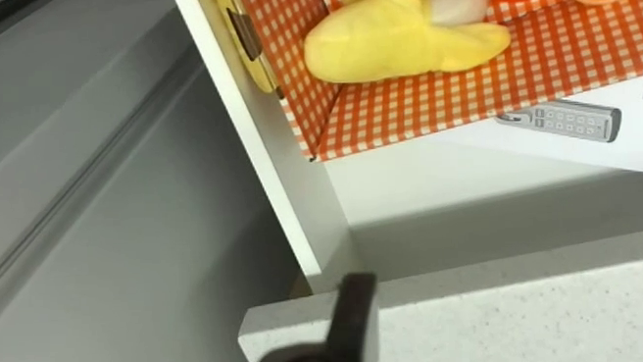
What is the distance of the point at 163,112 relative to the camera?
614 millimetres

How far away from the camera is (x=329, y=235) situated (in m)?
0.576

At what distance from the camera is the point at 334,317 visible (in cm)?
13.5

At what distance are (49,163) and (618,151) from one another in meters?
0.397

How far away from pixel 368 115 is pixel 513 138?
130 millimetres

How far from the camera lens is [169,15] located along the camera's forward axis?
2.197 feet

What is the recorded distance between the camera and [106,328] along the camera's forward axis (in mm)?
494

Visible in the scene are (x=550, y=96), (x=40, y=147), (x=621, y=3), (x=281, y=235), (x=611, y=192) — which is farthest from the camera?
(x=281, y=235)

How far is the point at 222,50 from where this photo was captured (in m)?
0.466

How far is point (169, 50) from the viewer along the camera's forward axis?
0.648 meters

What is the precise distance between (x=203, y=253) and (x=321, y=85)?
0.657 feet

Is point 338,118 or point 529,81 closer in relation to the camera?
point 529,81

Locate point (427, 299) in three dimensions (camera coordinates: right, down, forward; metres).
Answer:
(0.067, 0.075, 0.448)

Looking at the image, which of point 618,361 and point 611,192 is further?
point 611,192

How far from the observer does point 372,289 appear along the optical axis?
14.8cm

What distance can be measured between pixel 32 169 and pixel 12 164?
0.017 metres

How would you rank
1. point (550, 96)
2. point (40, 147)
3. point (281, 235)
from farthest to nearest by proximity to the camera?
point (281, 235), point (40, 147), point (550, 96)

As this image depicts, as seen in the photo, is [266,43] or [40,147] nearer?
[266,43]

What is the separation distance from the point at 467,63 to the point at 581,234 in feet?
0.692

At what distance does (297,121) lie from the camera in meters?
0.467

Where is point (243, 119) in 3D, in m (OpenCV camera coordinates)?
(-0.049, -0.040, 0.486)

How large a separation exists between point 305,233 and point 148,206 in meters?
0.122

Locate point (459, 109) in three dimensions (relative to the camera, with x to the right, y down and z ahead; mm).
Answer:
(87, -45, 445)
